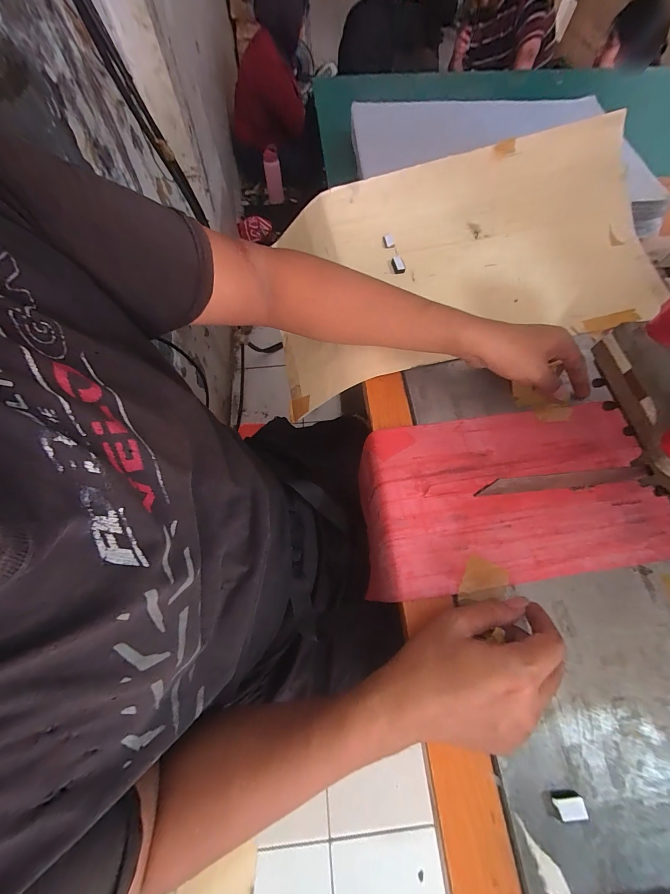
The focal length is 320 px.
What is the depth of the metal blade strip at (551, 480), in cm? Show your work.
Edge pixels: (478, 490), (648, 473)
True size ≈ 16.0 cm
Size in pixels = √((648 − 478)² + (490 − 473)²) = 171 px
Distance = focal length × true size / size in pixels = 320 × 16.0 / 171 = 29.9 cm
